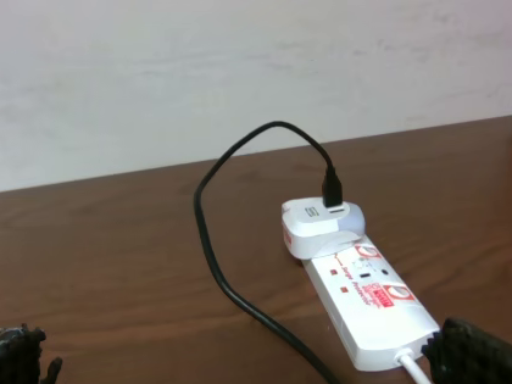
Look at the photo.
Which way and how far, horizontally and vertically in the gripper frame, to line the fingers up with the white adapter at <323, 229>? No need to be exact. right: 8 cm, then down: 8 cm
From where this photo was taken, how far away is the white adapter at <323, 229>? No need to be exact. 34 cm
